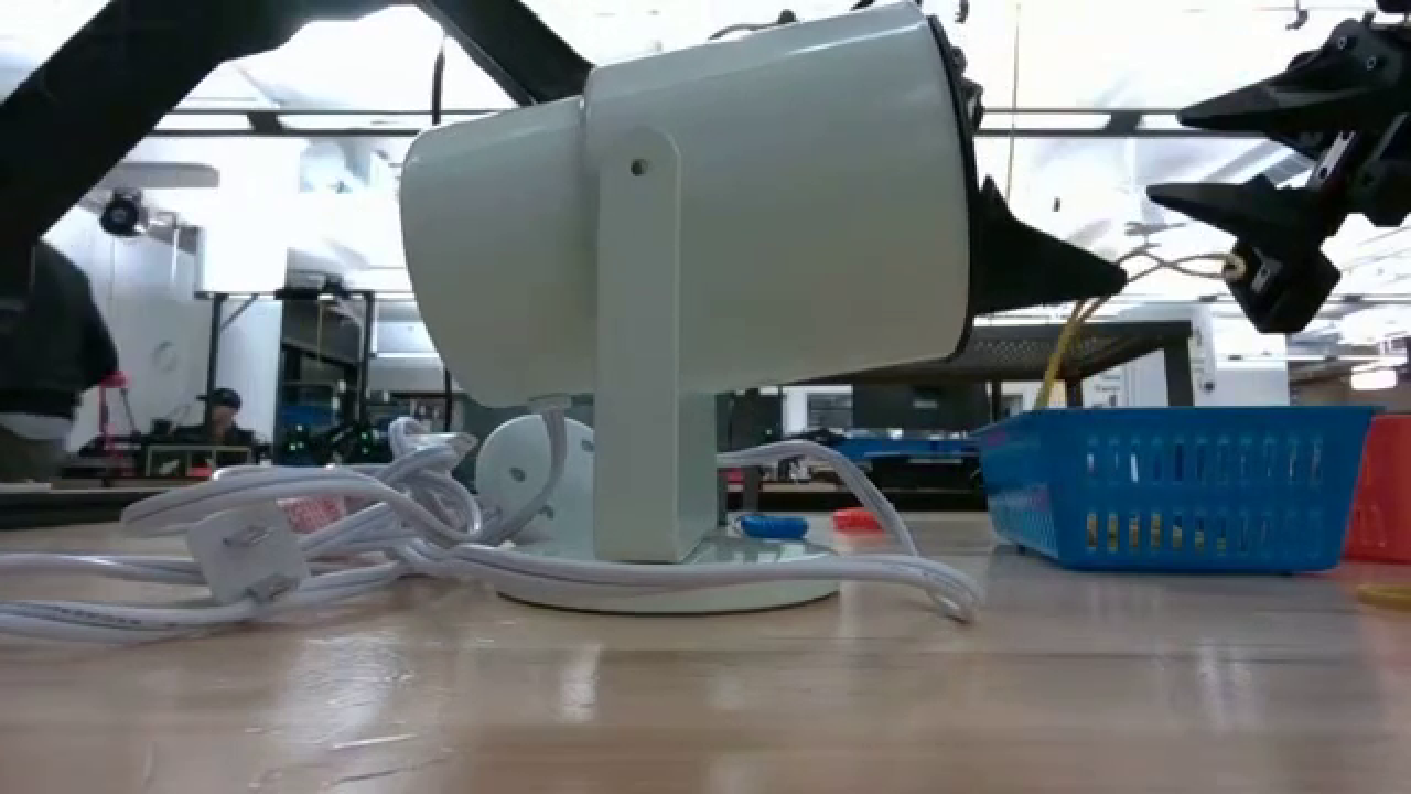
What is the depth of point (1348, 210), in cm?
35.2
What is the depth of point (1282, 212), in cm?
36.2
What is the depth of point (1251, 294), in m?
0.411
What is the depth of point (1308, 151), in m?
0.395
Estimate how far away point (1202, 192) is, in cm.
37.1
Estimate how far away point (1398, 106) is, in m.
0.304
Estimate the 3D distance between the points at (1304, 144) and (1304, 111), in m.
0.102
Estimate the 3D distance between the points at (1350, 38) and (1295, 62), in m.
0.072
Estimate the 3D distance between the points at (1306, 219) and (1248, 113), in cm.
7.8
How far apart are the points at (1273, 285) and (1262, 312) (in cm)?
1.5
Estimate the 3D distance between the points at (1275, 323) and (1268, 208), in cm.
6.4
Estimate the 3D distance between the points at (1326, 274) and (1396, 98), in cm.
9.9
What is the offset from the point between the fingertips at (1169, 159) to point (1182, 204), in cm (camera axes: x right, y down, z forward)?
1.1, 2.0, 0.7
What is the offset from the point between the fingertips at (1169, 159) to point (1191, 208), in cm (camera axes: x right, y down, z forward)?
1.6, 2.2, 0.7
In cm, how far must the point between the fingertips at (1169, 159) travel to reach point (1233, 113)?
3.2
